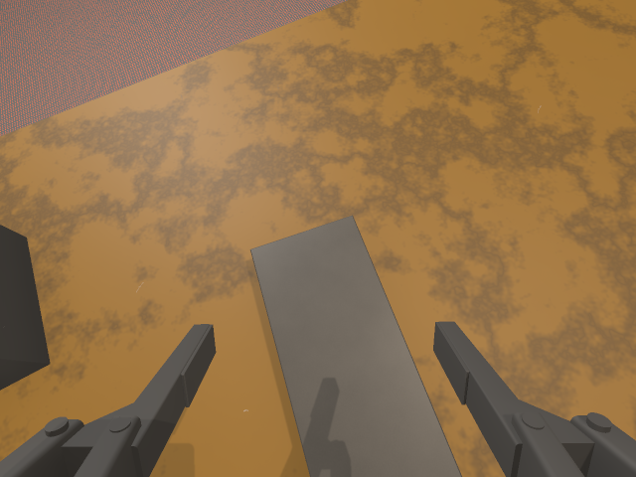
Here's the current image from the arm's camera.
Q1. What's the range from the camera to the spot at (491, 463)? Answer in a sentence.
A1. In this image, the depth of the spot at (491, 463) is roughly 227mm.

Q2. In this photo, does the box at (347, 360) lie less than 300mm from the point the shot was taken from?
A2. yes

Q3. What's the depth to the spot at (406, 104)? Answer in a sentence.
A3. The spot at (406, 104) sits 352mm from the camera.

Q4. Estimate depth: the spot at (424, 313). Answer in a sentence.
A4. The spot at (424, 313) is at a depth of 269mm.

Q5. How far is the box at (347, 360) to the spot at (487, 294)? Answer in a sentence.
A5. A string stretched from the box at (347, 360) to the spot at (487, 294) would measure 120mm.

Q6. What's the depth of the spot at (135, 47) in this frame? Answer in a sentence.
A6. The depth of the spot at (135, 47) is 1535mm.

